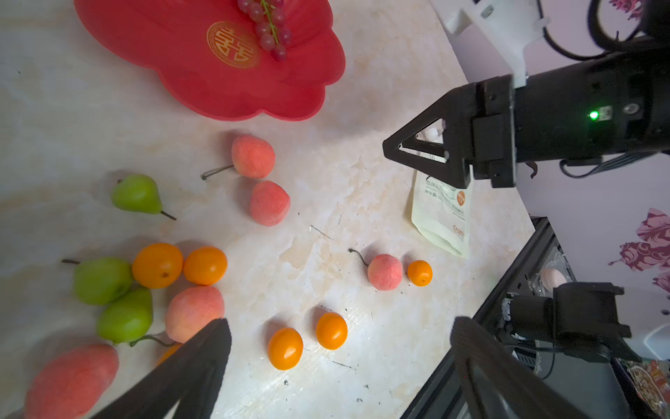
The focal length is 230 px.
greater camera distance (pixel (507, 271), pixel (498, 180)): pixel (507, 271)
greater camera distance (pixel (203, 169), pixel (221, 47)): pixel (221, 47)
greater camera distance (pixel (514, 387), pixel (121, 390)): pixel (121, 390)
